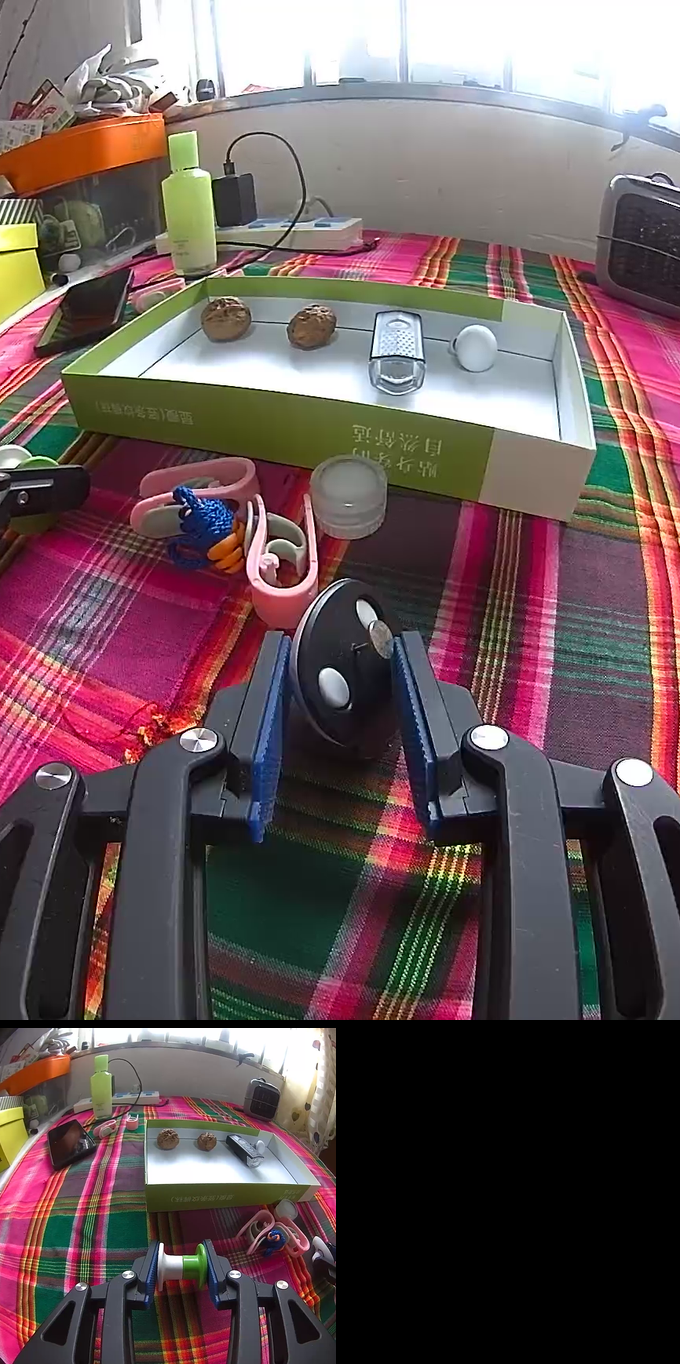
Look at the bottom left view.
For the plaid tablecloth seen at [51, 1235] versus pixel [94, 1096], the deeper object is pixel [94, 1096].
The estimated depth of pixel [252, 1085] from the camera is 341 mm.
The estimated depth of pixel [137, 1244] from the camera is 128 mm.
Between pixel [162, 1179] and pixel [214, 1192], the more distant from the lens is pixel [162, 1179].
